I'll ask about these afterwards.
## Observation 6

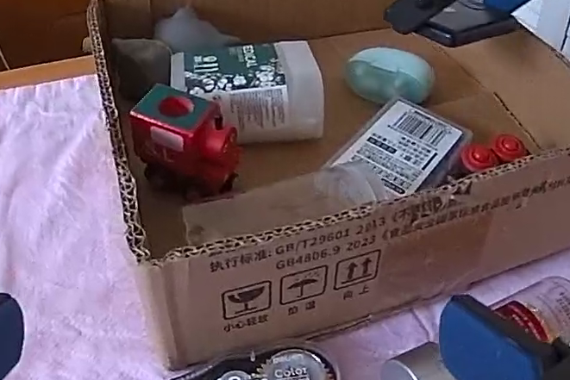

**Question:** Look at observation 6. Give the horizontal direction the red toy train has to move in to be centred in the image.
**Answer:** Right.

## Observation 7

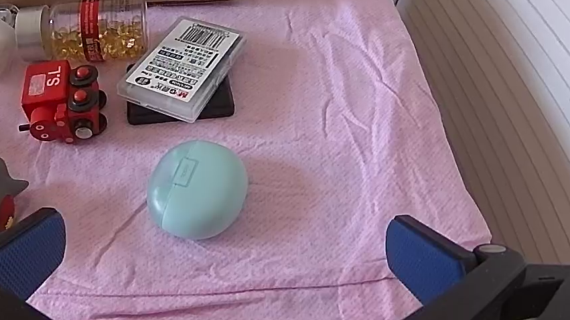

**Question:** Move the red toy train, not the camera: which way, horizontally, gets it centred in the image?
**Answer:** Right.

